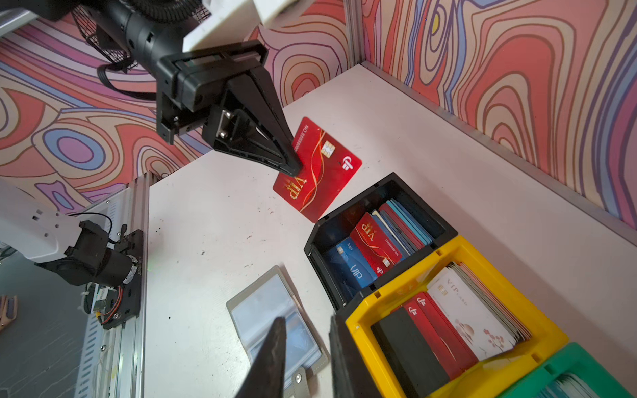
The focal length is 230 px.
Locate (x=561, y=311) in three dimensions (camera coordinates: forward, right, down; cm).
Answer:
(29.2, 30.0, 13.0)

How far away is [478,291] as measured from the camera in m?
0.275

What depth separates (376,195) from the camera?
364 millimetres

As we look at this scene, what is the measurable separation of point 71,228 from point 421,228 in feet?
1.850

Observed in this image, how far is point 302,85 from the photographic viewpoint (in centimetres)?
72.6

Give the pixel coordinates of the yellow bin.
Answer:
(354,325)

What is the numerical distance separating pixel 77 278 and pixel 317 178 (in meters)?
0.488

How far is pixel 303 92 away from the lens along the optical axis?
0.745 metres

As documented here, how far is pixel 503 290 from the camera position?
0.255 meters

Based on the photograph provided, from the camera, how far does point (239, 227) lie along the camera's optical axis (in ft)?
1.562

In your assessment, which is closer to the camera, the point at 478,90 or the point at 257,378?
the point at 257,378

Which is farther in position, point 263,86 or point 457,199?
point 457,199

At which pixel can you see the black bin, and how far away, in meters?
(421, 205), 0.322 meters

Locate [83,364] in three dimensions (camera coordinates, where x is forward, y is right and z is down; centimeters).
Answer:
(39.3, -42.5, 27.9)

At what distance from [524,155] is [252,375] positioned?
54.5 cm

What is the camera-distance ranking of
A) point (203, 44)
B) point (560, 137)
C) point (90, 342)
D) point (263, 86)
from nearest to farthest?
1. point (203, 44)
2. point (263, 86)
3. point (560, 137)
4. point (90, 342)

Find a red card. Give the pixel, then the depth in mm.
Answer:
[323,171], 192 mm

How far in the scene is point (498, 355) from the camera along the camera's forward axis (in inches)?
10.19

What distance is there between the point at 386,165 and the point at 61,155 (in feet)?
2.619

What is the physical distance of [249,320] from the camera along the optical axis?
358mm
